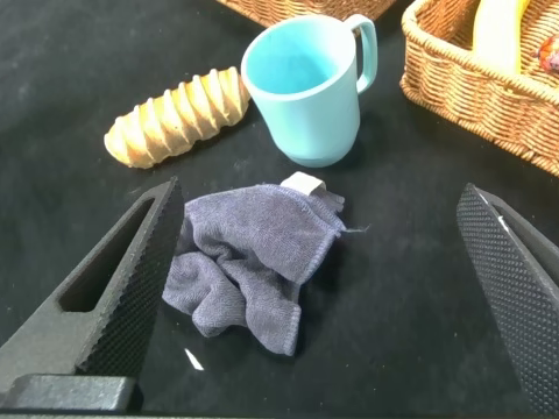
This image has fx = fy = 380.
1. Could you figure out which of the spot at (141, 236) and the spot at (200, 320) is farther away?
The spot at (200, 320)
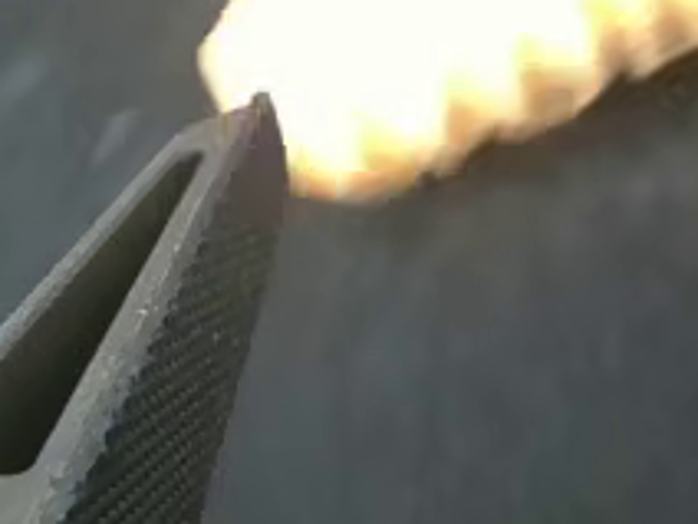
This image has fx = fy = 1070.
2. Could you figure out which of the spot at (558, 229) and the spot at (93, 93) is farther away?
The spot at (93, 93)
